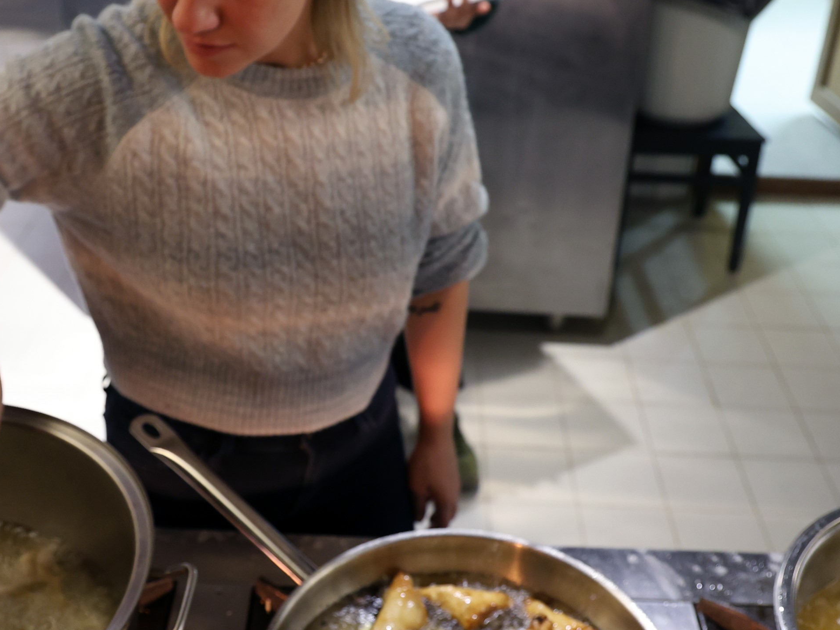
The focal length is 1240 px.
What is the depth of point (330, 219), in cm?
125.9
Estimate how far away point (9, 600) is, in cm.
109.2
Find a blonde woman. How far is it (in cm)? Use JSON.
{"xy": [216, 176], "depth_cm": 121.2}
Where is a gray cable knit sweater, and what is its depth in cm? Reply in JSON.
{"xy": [222, 203], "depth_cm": 122.1}
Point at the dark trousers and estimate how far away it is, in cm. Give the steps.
Location: (284, 470)
Opposite edges: (111, 442), (407, 479)
Span in pixels = sqrt((407 - 111)^2 + (479 - 442)^2) = 298 px
Actual span ≈ 34.0 cm
Depth = focal length * actual span / span in pixels = 1240 * 34.0 / 298 = 141.5 cm
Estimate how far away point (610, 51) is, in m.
2.772
